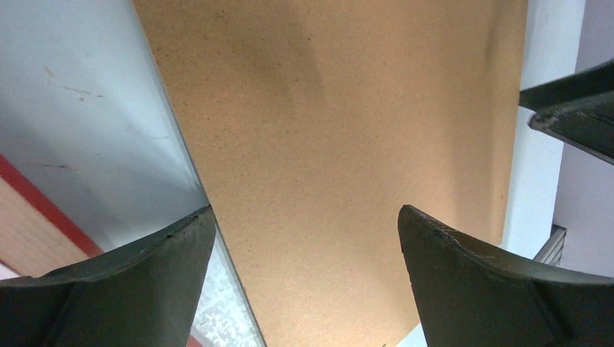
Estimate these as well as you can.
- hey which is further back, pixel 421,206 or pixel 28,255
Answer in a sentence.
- When pixel 421,206 and pixel 28,255 are compared by camera distance, the farther is pixel 421,206.
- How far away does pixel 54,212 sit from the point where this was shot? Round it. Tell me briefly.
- Looking through the camera, pixel 54,212 is about 0.11 m away.
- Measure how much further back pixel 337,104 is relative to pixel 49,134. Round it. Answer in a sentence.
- The depth offset of pixel 337,104 relative to pixel 49,134 is 0.07 m.
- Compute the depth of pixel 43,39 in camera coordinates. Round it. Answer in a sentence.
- The estimated depth of pixel 43,39 from the camera is 0.10 m.
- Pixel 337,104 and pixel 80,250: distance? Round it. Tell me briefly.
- Going straight from pixel 337,104 to pixel 80,250 covers 0.14 m.
